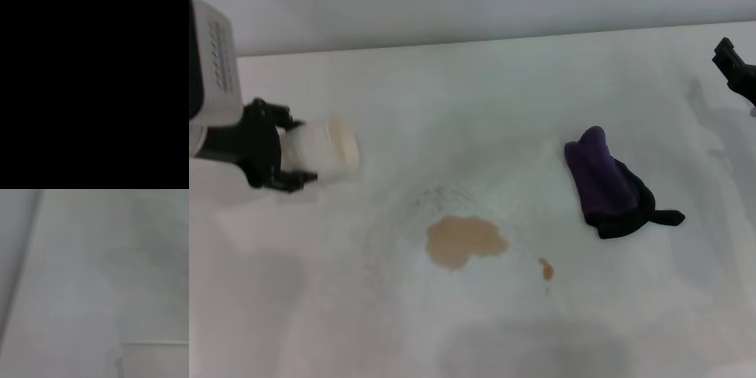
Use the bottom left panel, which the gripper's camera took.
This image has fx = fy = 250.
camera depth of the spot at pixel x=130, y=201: 39.4 cm
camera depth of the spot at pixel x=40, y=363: 32.8 cm
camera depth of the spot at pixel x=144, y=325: 31.1 cm
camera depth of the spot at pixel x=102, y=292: 34.5 cm
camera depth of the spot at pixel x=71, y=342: 32.9 cm
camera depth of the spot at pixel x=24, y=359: 33.9 cm
